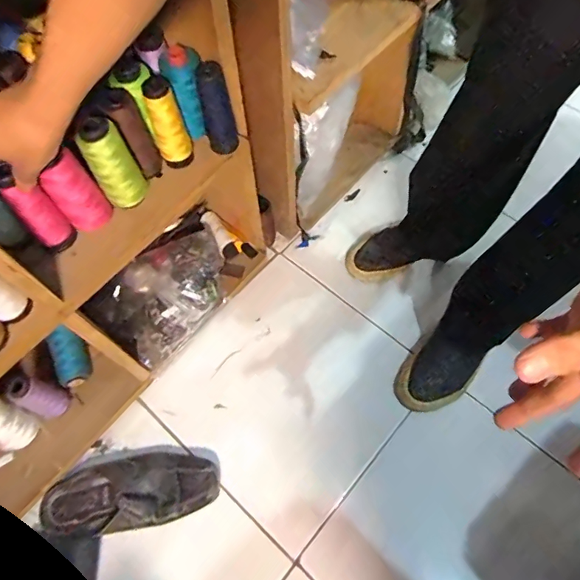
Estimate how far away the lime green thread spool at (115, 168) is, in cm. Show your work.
Edges: (85, 118), (136, 206)
True size ≈ 11.8 cm
Size in pixels = √((136 - 85)² + (206 - 118)²) = 102 px
Focal length ≈ 440 px
Depth = focal length · true size / size in pixels = 440 · 11.8 / 102 = 50.9 cm
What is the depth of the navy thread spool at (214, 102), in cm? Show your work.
Edges: (205, 60), (227, 155)
True size ≈ 12.2 cm
Size in pixels = √((227 - 205)² + (155 - 60)²) = 98 px
Depth = focal length · true size / size in pixels = 440 · 12.2 / 98 = 54.8 cm
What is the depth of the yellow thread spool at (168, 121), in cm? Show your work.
Edges: (150, 75), (186, 166)
True size ≈ 12.2 cm
Size in pixels = √((186 - 150)² + (166 - 75)²) = 98 px
Depth = focal length · true size / size in pixels = 440 · 12.2 / 98 = 54.8 cm
